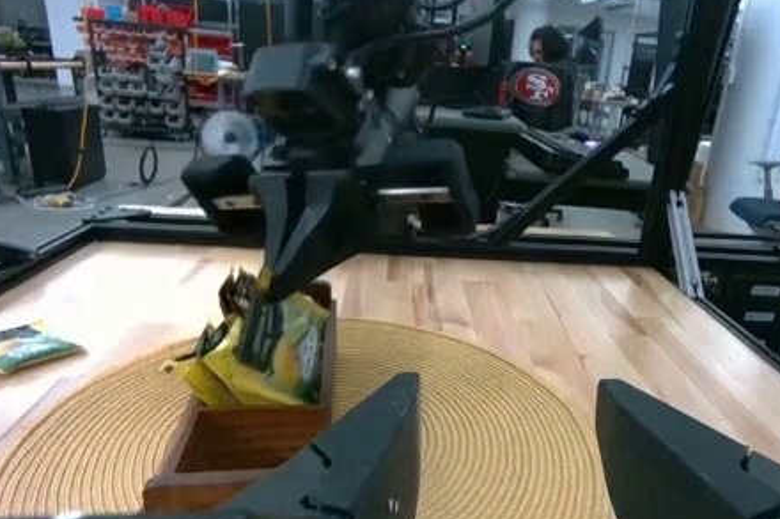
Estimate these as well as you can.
<question>In the eye-in-hand camera, how far vertically is the wooden tray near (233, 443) from the gripper's approach line?</question>
<answer>Should be 9 centimetres down.</answer>
<question>Estimate how far from the lens the wooden tray is.</question>
<answer>Looks like 26 centimetres.</answer>
<question>Which way must you shift to be aligned with the wooden tray: left or right?</question>
<answer>It's left for the wooden tray.</answer>
